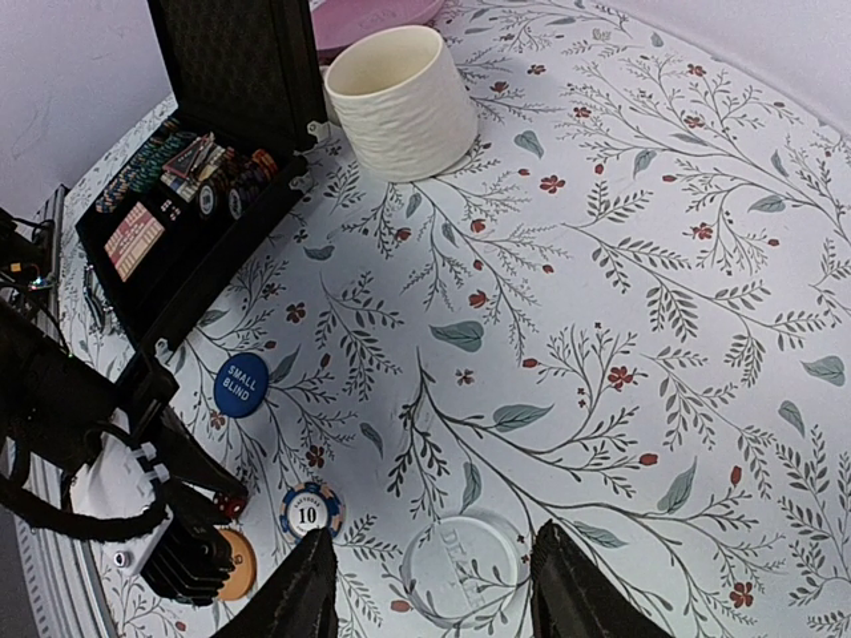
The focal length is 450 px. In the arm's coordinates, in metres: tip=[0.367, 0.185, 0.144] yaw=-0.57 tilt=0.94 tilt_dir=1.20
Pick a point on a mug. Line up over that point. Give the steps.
Mug: pixel (403, 105)
Going straight down, the gripper lands at: (504, 535)
Gap right in the image ~ -0.030 m
Gap up in the image ~ 0.248 m
Image right, in the arm's axes = (cos(yaw), sin(yaw)) = (cos(-0.57), sin(-0.57)) = (0.842, -0.540)
Image up, in the arm's axes = (-sin(yaw), cos(yaw)) = (0.540, 0.842)
Move = gap right * image right + gap up * image up = -0.030 * (0.842, -0.540) + 0.248 * (0.540, 0.842) = (0.109, 0.225) m
Goal = tip + move = (0.367, 0.185) + (0.109, 0.225) = (0.476, 0.410) m
Length of the move = sqrt(0.109**2 + 0.225**2) = 0.250 m
Lined up before moving (within 0.02 m)? 0.250 >= 0.02, so no
